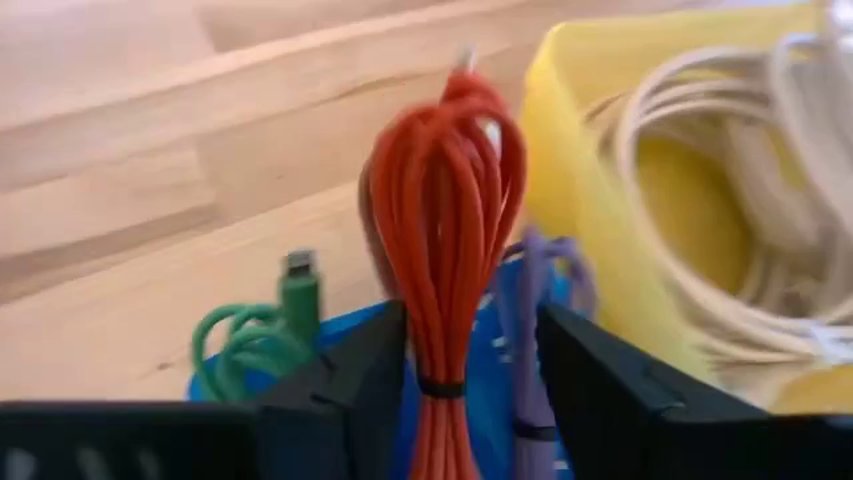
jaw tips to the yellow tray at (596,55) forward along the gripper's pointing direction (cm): 10.4
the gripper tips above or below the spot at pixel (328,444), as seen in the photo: above
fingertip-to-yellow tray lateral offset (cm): right by 6.1
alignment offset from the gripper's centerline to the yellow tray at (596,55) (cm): right by 6.1 / up by 6.9
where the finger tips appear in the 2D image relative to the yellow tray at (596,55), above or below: below
